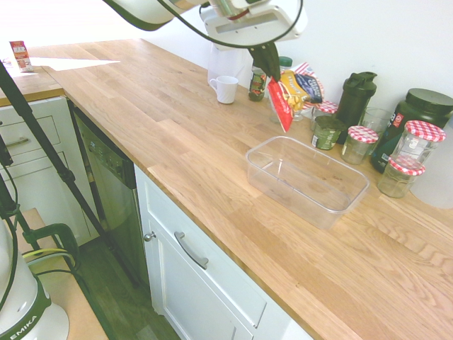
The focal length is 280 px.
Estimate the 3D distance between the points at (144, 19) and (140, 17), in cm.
0.6
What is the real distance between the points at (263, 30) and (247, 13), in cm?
3.8
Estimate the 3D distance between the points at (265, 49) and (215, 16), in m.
0.110
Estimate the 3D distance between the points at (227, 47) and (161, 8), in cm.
19.6
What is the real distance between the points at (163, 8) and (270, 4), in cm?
16.0
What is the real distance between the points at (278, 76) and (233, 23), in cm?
13.7
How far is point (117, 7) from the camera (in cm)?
40.5
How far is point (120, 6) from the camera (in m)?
0.403
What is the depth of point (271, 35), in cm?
47.5
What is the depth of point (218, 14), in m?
0.470
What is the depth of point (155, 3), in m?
0.380
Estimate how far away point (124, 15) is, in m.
0.416
